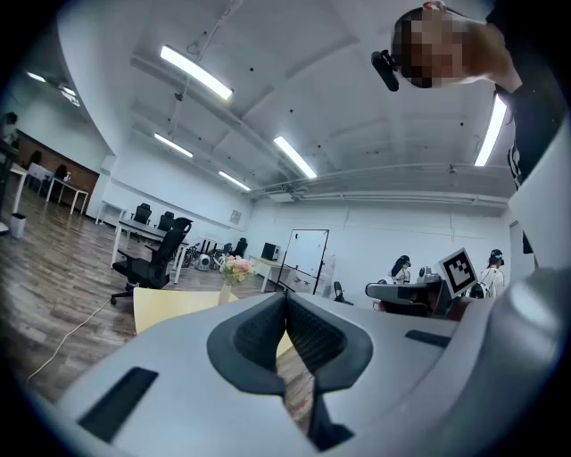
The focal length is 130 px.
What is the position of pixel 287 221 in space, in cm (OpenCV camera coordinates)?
(9.0, -16.7, 506.1)

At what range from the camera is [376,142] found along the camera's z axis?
2500mm

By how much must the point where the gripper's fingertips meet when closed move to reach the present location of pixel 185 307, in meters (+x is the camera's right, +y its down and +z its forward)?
(-0.493, 0.341, 0.399)

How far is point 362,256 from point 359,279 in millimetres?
581

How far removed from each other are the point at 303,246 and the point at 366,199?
6.769 ft

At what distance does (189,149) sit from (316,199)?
14.953 feet

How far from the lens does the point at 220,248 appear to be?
516.4 centimetres

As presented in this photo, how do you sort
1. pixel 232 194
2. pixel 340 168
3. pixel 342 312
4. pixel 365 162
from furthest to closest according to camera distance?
pixel 232 194
pixel 340 168
pixel 365 162
pixel 342 312

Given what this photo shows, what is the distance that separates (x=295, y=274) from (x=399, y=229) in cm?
299.9

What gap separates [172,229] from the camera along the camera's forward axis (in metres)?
1.14

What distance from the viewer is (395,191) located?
8.383 feet

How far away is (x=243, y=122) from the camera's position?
2.70m

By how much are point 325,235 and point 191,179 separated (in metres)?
5.23

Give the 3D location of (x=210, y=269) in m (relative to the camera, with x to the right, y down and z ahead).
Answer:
(-2.319, 1.326, 3.766)

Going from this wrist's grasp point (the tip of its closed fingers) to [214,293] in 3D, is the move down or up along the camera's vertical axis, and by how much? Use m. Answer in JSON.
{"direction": "down", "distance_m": 0.398}

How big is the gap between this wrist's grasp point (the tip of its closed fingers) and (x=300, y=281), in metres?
3.82

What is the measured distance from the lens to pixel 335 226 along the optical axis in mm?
3855

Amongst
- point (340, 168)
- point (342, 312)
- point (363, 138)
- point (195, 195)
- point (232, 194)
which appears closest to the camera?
point (342, 312)

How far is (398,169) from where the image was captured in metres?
2.67

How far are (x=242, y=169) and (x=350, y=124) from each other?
13.177ft

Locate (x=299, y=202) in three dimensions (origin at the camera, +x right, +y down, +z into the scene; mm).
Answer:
(536, -925, 5121)

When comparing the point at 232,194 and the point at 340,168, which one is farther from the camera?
the point at 232,194

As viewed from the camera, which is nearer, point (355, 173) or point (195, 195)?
point (355, 173)

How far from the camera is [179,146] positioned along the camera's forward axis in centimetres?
290.3

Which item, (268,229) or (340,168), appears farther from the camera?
(268,229)

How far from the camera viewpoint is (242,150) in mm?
3869

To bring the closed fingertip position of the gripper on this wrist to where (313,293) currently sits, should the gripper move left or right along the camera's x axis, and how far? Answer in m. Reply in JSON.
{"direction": "right", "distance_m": 0.533}
